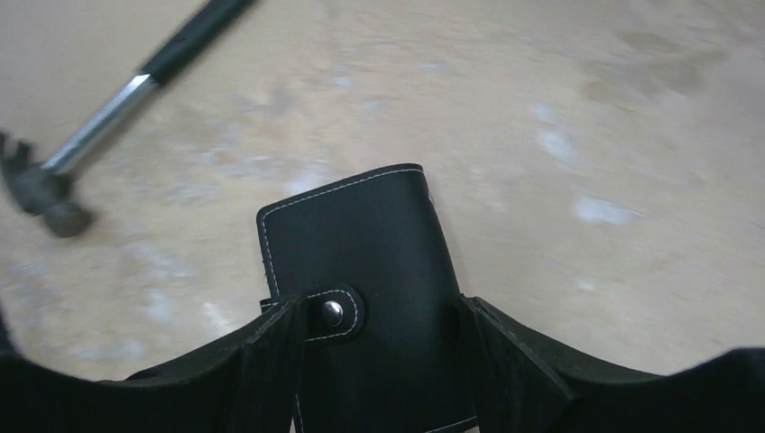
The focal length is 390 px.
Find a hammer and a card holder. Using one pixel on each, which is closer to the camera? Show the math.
Hammer: at (38, 180), depth ≈ 18.7 cm
Card holder: at (354, 250), depth ≈ 15.5 cm
Comparison: 15.5 < 18.7
Answer: card holder
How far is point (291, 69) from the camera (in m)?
0.210
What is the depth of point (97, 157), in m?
0.204
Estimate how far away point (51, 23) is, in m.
0.234
